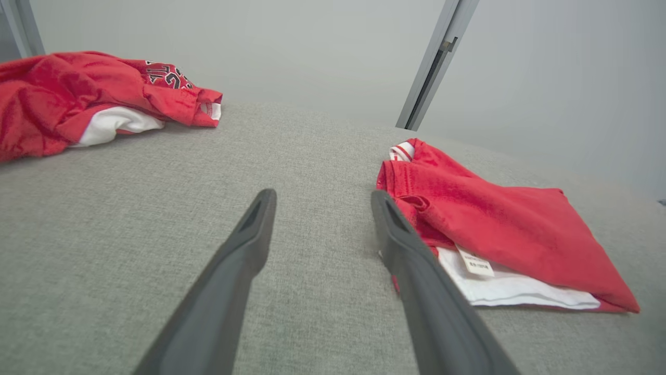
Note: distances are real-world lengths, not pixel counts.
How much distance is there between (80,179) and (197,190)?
9.4 centimetres

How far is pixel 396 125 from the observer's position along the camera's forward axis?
759mm

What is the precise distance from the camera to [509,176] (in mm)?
362

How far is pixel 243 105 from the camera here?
37.7 centimetres

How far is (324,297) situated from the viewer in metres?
0.165

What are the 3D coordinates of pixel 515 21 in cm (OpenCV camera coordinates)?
(43.9, -38.2, 58.8)

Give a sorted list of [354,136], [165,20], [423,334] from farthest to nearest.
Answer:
[165,20] → [354,136] → [423,334]

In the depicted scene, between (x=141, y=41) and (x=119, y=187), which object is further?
(x=141, y=41)

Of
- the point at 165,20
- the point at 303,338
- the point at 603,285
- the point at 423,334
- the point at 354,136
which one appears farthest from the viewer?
the point at 165,20

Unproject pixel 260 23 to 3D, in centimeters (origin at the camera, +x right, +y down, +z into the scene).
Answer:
(-17.2, -38.2, 60.8)

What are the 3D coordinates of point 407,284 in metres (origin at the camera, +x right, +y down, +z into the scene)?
(0.021, 0.029, 0.072)

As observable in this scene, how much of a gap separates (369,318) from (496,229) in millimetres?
127

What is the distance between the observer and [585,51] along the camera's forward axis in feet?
1.998

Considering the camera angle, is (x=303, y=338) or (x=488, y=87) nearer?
(x=303, y=338)

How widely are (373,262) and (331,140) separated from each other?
7.20 inches

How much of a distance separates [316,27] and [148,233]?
1.980 feet

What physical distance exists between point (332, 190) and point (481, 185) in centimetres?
13.6

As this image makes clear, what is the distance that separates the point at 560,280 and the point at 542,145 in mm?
764

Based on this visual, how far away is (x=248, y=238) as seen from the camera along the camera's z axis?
79 millimetres

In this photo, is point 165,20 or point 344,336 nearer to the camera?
point 344,336

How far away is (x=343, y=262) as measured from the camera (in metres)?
0.187

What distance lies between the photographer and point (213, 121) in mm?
296

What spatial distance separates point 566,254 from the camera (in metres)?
0.201
